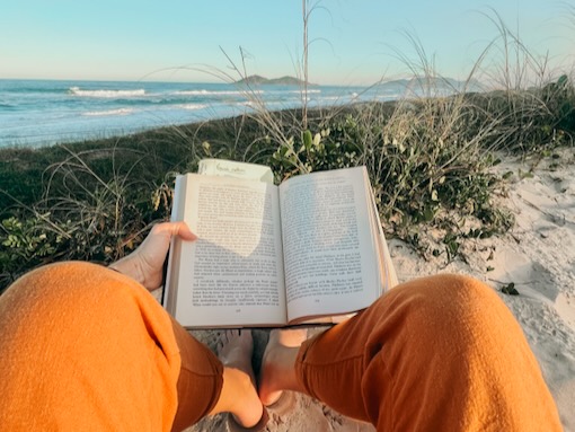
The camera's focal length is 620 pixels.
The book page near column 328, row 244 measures 116 millimeters across.
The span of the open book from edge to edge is 270 millimeters.
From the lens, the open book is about 799 millimeters away.
